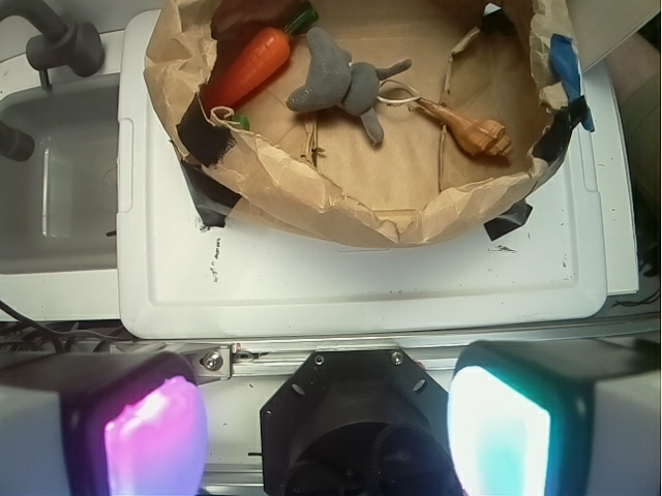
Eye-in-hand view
The camera is separated from the sink seen at [57, 196] by 29 centimetres.
In camera coordinates, the paper bowl seen at [341, 200] has a depth of 16 centimetres.
Along the camera's viewing axis, the carrot seen at [249, 63] is 27 centimetres out.
Pixel [489, 281] is at a depth of 27 centimetres.
